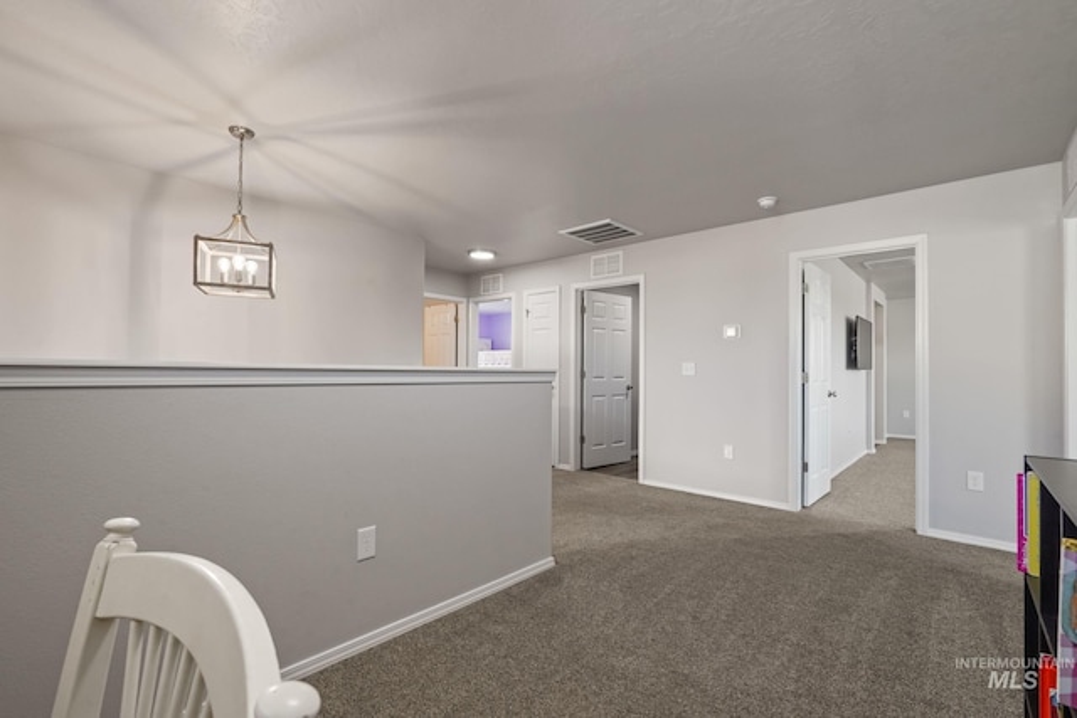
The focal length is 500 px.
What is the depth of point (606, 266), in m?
5.289
